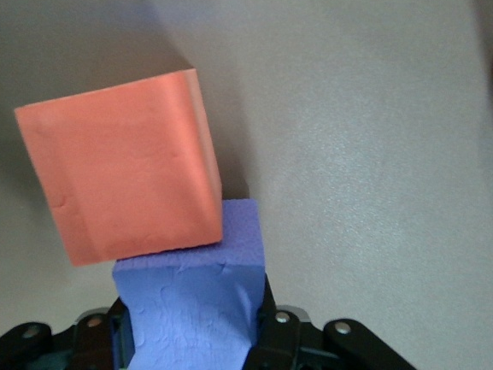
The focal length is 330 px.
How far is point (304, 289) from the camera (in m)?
0.191
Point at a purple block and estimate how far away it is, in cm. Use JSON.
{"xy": [190, 302], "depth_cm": 11.4}
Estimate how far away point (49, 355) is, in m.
0.102
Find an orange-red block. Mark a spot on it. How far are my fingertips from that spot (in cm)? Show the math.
Where the fingertips would meet: pixel (199, 286), depth ≈ 16.4 cm
Orange-red block: pixel (121, 169), depth ≈ 11.2 cm
Ahead = object depth - fingertip depth = 11.2 - 16.4 = -5.2 cm
Right of the fingertips ≈ -2.3 cm
Down from the fingertips ≈ -5.9 cm
Straight-line distance = sqrt(ahead^2 + right^2 + down^2) = sqrt((-5.2)^2 + (-2.3)^2 + (-5.9)^2) = 8.2 cm
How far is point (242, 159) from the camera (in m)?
0.170
